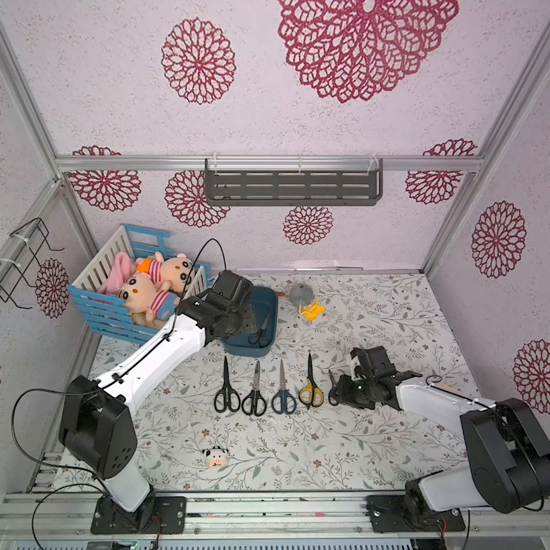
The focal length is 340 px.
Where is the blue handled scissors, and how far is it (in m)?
(284, 400), 0.927 m
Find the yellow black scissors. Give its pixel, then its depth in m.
(310, 394), 0.936 m
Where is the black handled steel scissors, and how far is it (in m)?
(255, 402), 0.925 m
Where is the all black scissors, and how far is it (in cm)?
(227, 398), 93.0 cm
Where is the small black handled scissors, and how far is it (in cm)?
(263, 341), 104.8 cm
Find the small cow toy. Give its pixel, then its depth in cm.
(217, 457), 81.5 cm
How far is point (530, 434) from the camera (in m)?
0.459
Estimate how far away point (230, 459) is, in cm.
83.5
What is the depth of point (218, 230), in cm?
116.3
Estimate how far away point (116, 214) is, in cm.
109.6
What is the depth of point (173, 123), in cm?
89.2
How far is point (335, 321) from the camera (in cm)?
110.7
